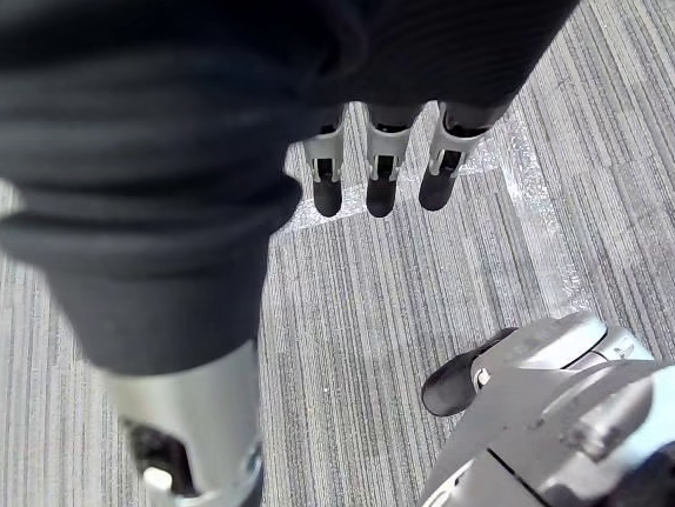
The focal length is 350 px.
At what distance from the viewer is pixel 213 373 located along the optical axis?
6.5cm

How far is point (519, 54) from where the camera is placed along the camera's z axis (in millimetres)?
71

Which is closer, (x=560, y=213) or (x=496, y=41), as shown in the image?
(x=496, y=41)

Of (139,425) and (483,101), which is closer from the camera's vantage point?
(139,425)

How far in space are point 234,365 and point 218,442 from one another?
0.054 feet

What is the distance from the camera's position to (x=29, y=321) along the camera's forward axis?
647 mm

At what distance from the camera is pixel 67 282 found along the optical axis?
5.5 centimetres

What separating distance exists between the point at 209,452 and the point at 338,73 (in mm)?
76

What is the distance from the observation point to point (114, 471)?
55.3cm

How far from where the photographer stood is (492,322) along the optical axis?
21.68 inches

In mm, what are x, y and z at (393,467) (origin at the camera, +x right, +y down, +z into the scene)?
(83, 319, 520)

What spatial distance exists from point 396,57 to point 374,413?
0.556 meters

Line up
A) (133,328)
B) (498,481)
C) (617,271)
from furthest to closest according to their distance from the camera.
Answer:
(617,271), (498,481), (133,328)

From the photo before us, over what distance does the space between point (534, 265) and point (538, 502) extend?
0.562 metres

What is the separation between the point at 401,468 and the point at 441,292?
0.272 metres

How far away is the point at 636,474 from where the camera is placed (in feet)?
0.212

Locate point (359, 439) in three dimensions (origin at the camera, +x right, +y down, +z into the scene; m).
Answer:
(0.034, 0.287, 0.537)

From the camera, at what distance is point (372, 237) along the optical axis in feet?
2.003

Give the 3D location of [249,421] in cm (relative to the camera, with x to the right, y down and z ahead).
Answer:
(-1.9, 3.6, 7.4)

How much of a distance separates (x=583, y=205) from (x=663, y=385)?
61.8 centimetres

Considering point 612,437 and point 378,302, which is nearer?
point 612,437

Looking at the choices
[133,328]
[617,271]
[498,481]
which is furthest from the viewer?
[617,271]

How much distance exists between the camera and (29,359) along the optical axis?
2.062 ft
